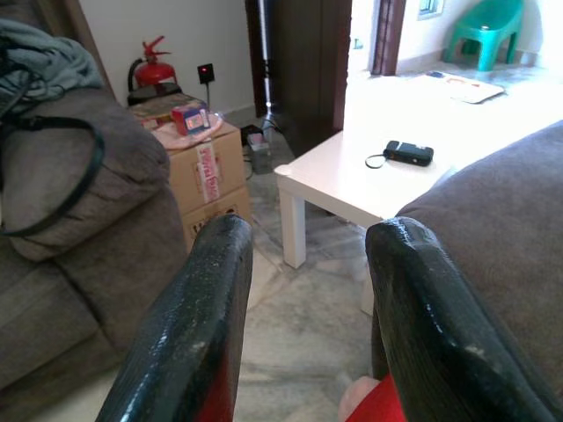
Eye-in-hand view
**From where the camera sits, does the surface at (x=254, y=367) lie nearer than the surface at (x=43, y=187)?**
No.

**Depth-wise, how much farther is the surface at (x=132, y=296) than the surface at (x=44, y=304)? Roughly is fine.**
13 centimetres.

**In three-dimensional space, how far apart are the surface at (x=132, y=296) and the surface at (x=44, y=304)? Roughly is fine.**
16 centimetres.

**If I drew a straight line from the surface at (x=100, y=144) to the surface at (x=254, y=367), how long would it be? Roughly is fine.**
62 centimetres.

**Can you estimate how far the surface at (x=298, y=199) is from the surface at (x=43, y=187)? Roughly is fine.**
58 centimetres.

**At what distance from the camera does the surface at (x=100, y=144) appear? Roughly is fine.**
58 centimetres.

**Looking at this photo, what's the depth of the surface at (x=298, y=199)? Roughly is fine.**
95 centimetres.

